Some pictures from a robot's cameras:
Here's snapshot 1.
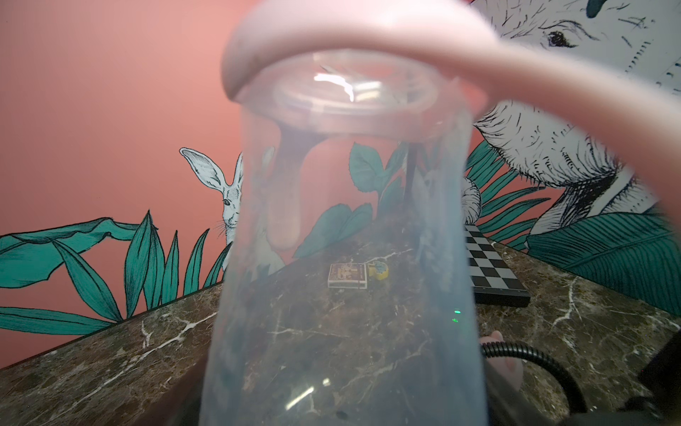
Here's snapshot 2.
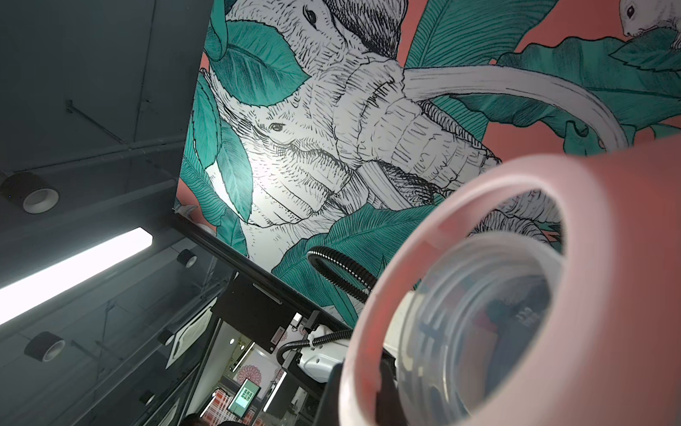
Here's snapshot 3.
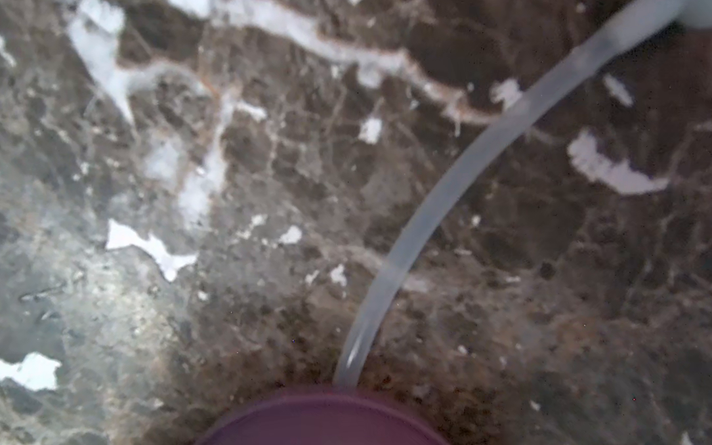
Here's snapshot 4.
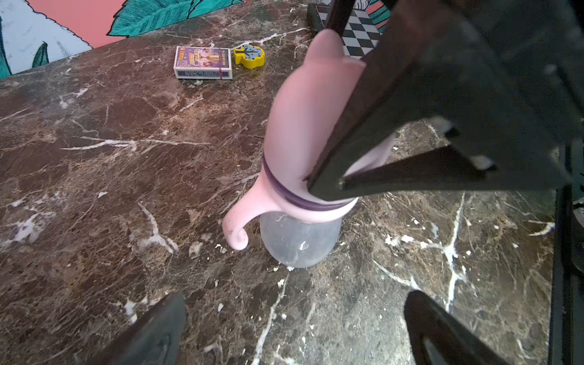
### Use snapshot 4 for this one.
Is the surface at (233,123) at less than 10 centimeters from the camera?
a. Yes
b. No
b

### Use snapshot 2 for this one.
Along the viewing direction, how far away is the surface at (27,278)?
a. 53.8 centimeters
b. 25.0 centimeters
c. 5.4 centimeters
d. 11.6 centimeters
a

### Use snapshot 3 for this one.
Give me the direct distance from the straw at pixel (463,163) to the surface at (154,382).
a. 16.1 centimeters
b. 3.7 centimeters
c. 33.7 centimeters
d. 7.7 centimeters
d

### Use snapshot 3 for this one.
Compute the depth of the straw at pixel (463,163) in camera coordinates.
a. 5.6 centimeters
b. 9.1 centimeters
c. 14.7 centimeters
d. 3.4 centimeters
b

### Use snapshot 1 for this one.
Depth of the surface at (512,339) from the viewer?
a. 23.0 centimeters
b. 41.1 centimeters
b

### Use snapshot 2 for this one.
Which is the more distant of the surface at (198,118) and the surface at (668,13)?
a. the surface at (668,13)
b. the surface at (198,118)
b

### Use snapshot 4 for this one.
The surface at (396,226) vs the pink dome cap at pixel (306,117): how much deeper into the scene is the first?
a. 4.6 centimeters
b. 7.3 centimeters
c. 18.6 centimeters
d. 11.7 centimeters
c

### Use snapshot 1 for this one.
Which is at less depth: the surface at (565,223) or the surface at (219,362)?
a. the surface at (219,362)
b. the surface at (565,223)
a

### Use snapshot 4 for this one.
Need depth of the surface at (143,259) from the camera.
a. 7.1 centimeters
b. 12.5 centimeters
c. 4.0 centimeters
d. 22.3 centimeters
d

